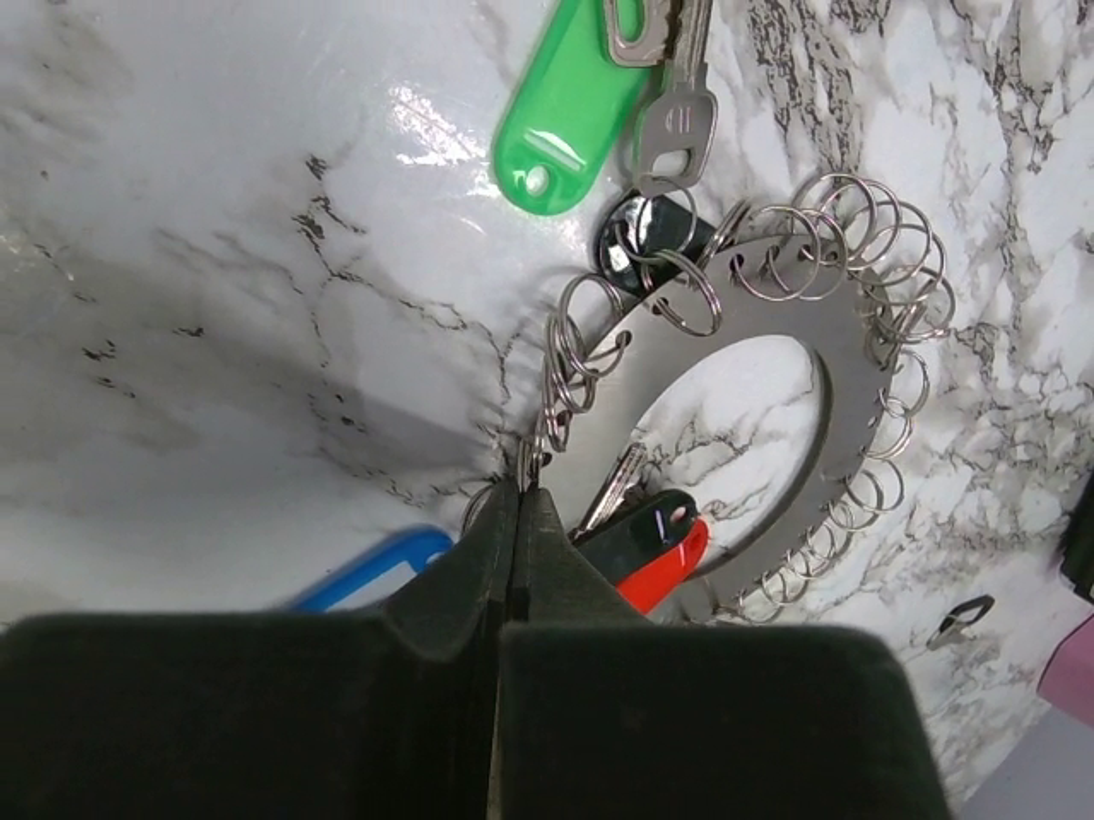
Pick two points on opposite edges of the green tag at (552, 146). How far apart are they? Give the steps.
Physical span ≈ 3.4 cm
Opposite edges: (523, 209), (606, 36)
Span in the image = √((606 − 523)² + (209 − 36)²) = 192 px
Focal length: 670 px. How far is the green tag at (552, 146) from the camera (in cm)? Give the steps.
Depth = focal length × physical span ÷ span in the image = 670 × 3.4 ÷ 192 = 11.9 cm
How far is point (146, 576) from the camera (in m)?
0.13
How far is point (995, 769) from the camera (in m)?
0.69
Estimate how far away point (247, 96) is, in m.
0.10
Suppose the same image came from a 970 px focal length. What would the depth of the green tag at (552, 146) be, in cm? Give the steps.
Depth = focal length × physical span ÷ span in the image = 970 × 3.4 ÷ 192 = 17.2 cm
